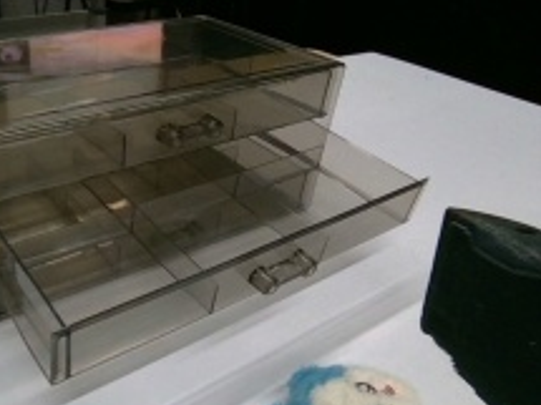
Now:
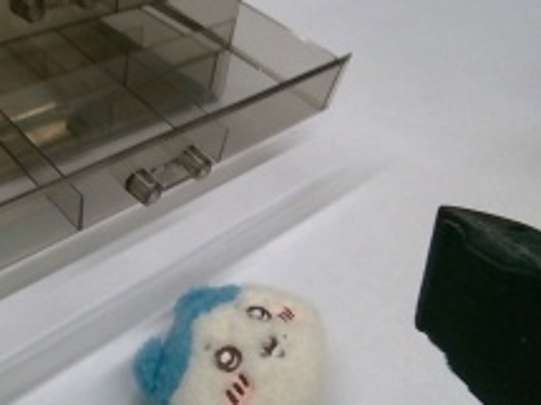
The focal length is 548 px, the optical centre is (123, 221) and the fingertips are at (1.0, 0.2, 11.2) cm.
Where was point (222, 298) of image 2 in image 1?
[332, 374]
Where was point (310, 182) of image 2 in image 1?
[395, 284]
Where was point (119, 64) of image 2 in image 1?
[231, 180]
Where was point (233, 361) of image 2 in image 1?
out of view
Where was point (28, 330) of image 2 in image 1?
[165, 394]
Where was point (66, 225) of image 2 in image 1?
[199, 308]
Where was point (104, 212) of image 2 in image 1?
[231, 299]
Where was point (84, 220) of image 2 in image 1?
[215, 305]
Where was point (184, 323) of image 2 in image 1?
[302, 393]
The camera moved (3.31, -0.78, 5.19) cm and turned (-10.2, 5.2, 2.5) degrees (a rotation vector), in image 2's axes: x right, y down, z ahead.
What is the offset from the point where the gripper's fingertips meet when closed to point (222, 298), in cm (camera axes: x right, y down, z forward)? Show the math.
Match in image 1: (332, 374)
Lens distortion: small
With the camera's turn undone = (332, 374) rotated by (10.2, -5.2, -2.5) degrees = (275, 262)
Disparity in x = 275 - 222 = 53 px
Pixels from centre = 275 - 123 = 152 px
Depth = (focal length * move right - pixels from centre * move ahead) / disparity = (548 * 3.31 - 152 * 5.19) / 53 = (1813.88 - 788.88) / 53 = 1025 / 53 = 19.3 cm
Right of the camera = (x - centre x) * depth / focal length = (222 - 123) * 19.3 / 548 = 3.5 cm
Down from the camera = (y - centre y) * depth / focal length = (298 - 221) * 19.3 / 548 = 2.7 cm
From the fingertips = (right, down, depth) - fingertips = (3.5, 2.7, 19.3) - (1.0, 0.2, 11.2) = (2.5, 2.5, 8.1) cm
Between the fingers? no
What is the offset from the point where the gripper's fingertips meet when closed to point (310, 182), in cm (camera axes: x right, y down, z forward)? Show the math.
Match in image 1: (395, 284)
Lens distortion: small
With the camera's turn undone = (395, 284) rotated by (10.2, -5.2, -2.5) degrees = (335, 175)
Disparity in x = 335 - 310 = 25 px
Pixels from centre = 335 - 123 = 212 px
Depth = (focal length * move right - pixels from centre * move ahead) / disparity = (548 * 3.31 - 212 * 5.19) / 25 = (1813.88 - 1100.28) / 25 = 713.6 / 25 = 28.5 cm
Right of the camera = (x - centre x) * depth / focal length = (310 - 123) * 28.5 / 548 = 9.7 cm
Down from the camera = (y - centre y) * depth / focal length = (182 - 221) * 28.5 / 548 = -2.0 cm
From the fingertips = (right, down, depth) - fingertips = (9.7, -2.0, 28.5) - (1.0, 0.2, 11.2) = (8.7, -2.2, 17.3) cm
Between the fingers? no
